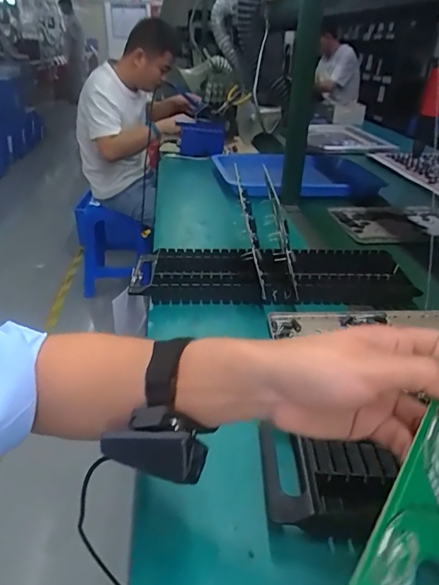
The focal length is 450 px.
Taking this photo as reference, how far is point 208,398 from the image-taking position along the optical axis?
1.001ft

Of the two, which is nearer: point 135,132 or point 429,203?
point 429,203

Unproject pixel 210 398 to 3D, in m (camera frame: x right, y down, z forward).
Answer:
(-0.006, 0.072, 0.305)

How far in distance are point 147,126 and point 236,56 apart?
1.902 ft

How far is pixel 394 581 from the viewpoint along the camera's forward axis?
0.710 feet

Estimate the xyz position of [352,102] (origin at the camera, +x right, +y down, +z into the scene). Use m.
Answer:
(0.657, -0.939, 2.206)

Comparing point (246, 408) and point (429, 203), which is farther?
point (429, 203)

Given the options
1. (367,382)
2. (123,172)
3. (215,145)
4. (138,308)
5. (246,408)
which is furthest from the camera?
(123,172)

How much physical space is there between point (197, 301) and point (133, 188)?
1.087 metres

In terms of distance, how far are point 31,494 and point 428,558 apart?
558 mm

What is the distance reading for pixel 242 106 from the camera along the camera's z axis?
1.513 metres

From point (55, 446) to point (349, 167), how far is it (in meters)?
1.126

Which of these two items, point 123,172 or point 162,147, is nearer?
point 162,147

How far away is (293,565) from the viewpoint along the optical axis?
0.358 meters

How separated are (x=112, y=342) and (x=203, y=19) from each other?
8.881 ft

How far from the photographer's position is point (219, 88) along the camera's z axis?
200.4 cm

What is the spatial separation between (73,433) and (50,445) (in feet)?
0.984

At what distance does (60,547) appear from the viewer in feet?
2.027

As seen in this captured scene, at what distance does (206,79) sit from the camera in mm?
2054

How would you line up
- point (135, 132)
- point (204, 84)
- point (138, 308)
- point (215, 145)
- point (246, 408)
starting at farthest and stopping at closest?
point (204, 84) → point (135, 132) → point (215, 145) → point (138, 308) → point (246, 408)

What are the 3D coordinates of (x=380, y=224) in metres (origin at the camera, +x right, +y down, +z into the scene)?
(0.365, -0.153, 1.011)

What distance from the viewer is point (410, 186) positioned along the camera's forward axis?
47.95 inches

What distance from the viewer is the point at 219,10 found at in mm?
1879
